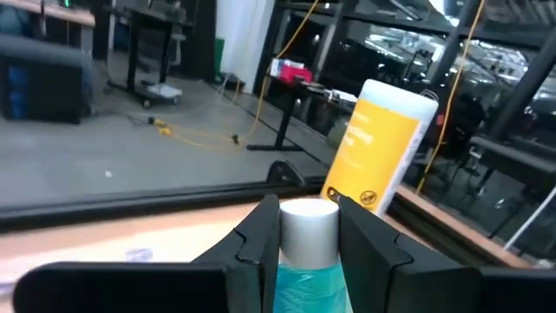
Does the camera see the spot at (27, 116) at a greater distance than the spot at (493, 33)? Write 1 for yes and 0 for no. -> 0
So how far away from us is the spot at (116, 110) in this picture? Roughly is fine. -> The depth at the spot at (116, 110) is 2.8 m.
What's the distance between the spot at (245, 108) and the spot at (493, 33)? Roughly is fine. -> A string stretched from the spot at (245, 108) to the spot at (493, 33) would measure 3.1 m.
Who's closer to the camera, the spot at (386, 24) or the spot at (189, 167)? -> In this photo, of the spot at (386, 24) and the spot at (189, 167), the one closer to the camera is the spot at (189, 167).
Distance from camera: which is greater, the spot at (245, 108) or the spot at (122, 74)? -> In terms of distance to the camera, between the spot at (245, 108) and the spot at (122, 74) the larger belongs to the spot at (245, 108).
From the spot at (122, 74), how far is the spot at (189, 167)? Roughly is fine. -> The vector from the spot at (122, 74) to the spot at (189, 167) has a length of 2.2 m.
